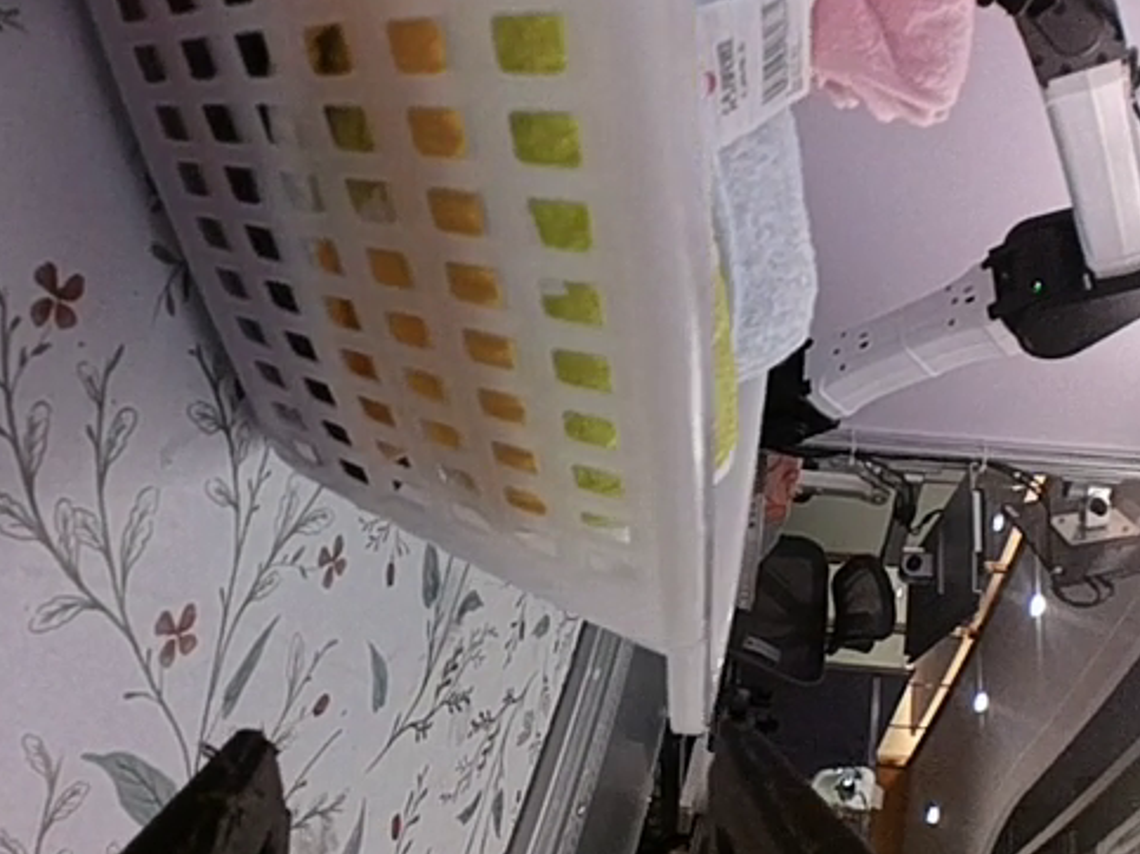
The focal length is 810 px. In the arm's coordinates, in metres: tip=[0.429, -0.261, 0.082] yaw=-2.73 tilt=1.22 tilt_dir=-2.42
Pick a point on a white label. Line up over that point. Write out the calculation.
White label: pixel (756, 31)
Where the gripper would land: (56, 627)
Error right in the picture ≈ 0.080 m
Error up in the picture ≈ 0.107 m
Picture right, in the arm's axes = (cos(yaw), sin(yaw)) = (cos(-2.73), sin(-2.73)) = (-0.916, -0.400)
Picture up, in the arm's axes = (-sin(yaw), cos(yaw)) = (0.400, -0.916)
Move = error right · picture right + error up · picture up = 0.080 · (-0.916, -0.400) + 0.107 · (0.400, -0.916) = (-0.030, -0.130) m
Goal = tip + move = (0.429, -0.261) + (-0.030, -0.130) = (0.399, -0.391) m
Length of the move = √((-0.030)² + (-0.130)²) = 0.133 m
Lined up already (within 0.02 m)? 0.133 ≥ 0.02, so no
